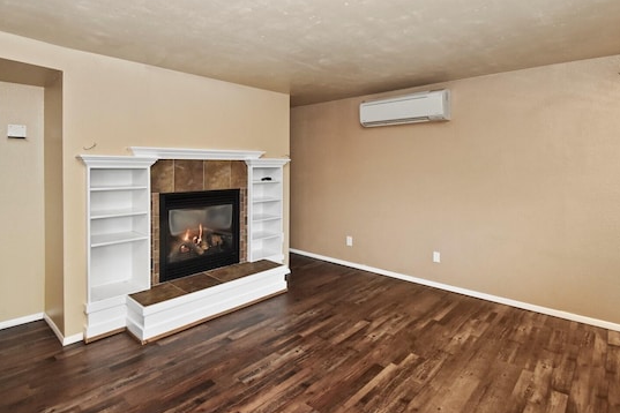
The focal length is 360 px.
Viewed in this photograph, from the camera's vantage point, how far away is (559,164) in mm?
3538

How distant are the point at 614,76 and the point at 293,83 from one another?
2961 mm

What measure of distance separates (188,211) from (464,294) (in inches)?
128

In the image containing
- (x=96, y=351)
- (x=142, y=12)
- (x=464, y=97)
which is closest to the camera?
(x=142, y=12)

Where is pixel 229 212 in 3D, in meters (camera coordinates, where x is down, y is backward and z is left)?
(0.07, -4.17, 0.96)

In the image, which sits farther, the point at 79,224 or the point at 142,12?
the point at 79,224

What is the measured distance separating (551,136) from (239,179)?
3231 mm

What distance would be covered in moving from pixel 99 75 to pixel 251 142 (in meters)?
1.72

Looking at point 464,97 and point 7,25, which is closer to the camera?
point 7,25

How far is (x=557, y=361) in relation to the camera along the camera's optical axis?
278 centimetres

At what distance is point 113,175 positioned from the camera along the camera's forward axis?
3308 millimetres

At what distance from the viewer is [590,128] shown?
3.37m

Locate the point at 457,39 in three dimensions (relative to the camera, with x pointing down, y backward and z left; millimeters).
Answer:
(-1280, -2801, -1126)

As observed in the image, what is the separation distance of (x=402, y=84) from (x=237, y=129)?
2017mm

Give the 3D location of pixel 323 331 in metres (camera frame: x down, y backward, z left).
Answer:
(1.12, -3.19, -0.12)

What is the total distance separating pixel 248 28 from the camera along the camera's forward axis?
2456mm

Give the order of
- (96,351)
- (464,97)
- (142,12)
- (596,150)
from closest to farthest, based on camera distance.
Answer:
(142,12)
(96,351)
(596,150)
(464,97)

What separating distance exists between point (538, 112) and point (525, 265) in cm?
155

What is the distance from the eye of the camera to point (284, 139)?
4.68 meters

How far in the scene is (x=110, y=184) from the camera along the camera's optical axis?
3.30 meters

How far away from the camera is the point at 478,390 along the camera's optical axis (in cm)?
240

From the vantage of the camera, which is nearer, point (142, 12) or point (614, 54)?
point (142, 12)

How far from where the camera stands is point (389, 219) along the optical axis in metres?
4.80
